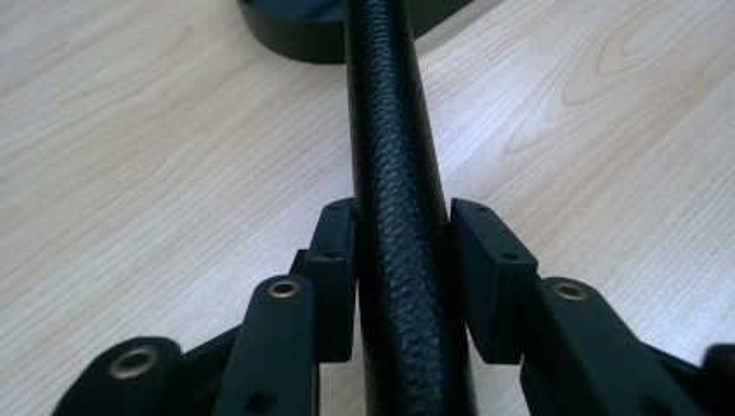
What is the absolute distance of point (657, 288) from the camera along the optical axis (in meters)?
0.156

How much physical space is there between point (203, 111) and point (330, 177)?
0.314 feet

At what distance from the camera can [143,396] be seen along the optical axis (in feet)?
0.163

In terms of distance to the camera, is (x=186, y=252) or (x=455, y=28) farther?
(x=455, y=28)

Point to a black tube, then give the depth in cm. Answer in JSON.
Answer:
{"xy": [394, 174], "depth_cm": 10.1}

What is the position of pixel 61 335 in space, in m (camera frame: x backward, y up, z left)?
(-0.175, -0.060, 0.144)

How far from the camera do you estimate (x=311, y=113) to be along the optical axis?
21.8cm

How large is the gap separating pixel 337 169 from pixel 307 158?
0.72 inches

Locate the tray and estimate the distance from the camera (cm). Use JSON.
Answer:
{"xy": [299, 28], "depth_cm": 21.5}

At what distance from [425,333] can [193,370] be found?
0.147 feet

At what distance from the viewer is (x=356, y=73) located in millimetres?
137

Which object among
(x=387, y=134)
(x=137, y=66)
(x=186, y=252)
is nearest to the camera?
(x=387, y=134)

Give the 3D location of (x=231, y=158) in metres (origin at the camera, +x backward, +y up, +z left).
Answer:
(-0.210, 0.028, 0.076)

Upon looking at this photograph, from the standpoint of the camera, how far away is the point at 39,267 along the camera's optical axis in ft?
0.631

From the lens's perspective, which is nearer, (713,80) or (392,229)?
(392,229)

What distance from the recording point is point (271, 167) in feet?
0.673

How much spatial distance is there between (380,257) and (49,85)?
291mm

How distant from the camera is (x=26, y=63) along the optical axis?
26.8cm

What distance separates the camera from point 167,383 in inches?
2.07
